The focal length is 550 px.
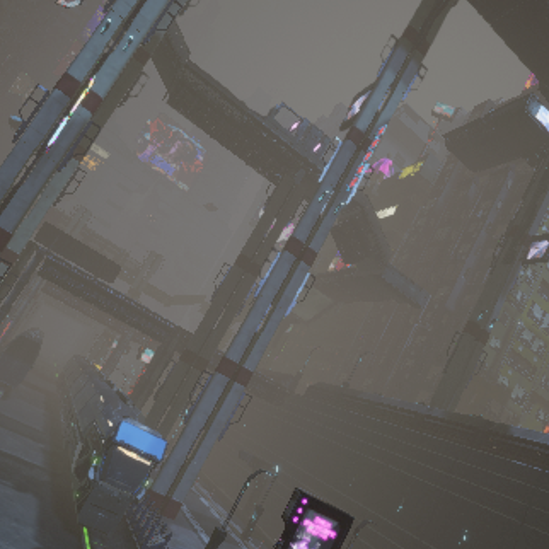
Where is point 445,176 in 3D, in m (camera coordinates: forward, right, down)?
(75.59, 23.76, -13.01)

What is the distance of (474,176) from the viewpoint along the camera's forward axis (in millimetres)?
68613

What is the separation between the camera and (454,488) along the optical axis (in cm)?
2918

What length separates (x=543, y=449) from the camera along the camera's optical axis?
26455 millimetres

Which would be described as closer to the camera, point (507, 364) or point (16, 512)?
point (16, 512)

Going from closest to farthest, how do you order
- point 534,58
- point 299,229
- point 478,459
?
point 478,459, point 299,229, point 534,58

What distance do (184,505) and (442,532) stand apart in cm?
1875

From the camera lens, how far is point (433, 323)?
190 ft

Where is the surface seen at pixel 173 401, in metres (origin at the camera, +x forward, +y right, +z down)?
(43.39, -7.99, 10.36)

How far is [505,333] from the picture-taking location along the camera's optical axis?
57.1 meters

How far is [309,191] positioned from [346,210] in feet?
14.5

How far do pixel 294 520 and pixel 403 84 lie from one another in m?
33.0

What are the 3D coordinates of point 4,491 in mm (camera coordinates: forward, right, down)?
(26441, -13063, 10701)

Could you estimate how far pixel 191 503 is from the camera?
3992 centimetres

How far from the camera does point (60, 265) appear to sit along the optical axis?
4775 cm

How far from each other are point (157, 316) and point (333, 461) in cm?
2149

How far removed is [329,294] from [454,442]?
3780 cm

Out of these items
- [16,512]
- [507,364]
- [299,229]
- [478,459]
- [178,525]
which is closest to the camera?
[16,512]

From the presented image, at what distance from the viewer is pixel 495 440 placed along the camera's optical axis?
2964 centimetres

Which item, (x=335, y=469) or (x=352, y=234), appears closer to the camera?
(x=335, y=469)

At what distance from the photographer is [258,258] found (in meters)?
46.4

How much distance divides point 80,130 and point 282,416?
106 ft

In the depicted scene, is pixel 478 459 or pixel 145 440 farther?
pixel 478 459
